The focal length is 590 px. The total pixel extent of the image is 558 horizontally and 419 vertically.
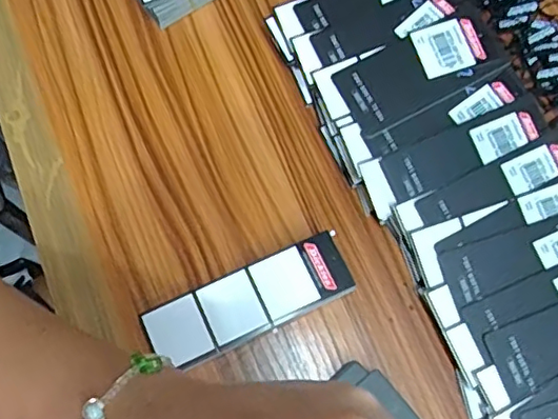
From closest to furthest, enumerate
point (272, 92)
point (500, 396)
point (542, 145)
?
point (500, 396) < point (542, 145) < point (272, 92)

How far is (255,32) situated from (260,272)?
184 millimetres

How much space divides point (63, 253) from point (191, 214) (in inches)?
3.16

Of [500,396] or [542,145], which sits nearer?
[500,396]

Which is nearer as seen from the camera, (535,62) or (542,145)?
(542,145)

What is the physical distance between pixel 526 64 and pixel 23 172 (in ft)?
1.138

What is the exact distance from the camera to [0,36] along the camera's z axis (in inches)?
16.35

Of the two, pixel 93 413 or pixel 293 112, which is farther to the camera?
pixel 293 112

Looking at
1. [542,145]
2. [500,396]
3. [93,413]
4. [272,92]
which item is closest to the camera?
[93,413]

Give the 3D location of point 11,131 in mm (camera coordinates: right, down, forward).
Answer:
(-175, -51, 388)

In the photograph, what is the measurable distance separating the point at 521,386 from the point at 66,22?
0.380 metres

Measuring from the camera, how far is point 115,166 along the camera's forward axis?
38.6 cm

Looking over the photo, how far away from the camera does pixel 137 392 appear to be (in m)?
0.206

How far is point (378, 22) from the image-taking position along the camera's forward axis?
395 millimetres

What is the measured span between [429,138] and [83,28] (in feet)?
0.826

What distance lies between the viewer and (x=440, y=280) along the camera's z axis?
35.2 centimetres

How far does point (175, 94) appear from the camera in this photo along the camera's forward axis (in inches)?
16.05

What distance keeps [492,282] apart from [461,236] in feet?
0.105

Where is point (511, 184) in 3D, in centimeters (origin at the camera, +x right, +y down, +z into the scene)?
(14.2, -1.5, 36.4)

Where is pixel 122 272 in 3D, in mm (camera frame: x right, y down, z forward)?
(-96, 38, 364)

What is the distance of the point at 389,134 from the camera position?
0.375m

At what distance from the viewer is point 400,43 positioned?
1.281ft

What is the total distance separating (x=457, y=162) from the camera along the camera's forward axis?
0.367m
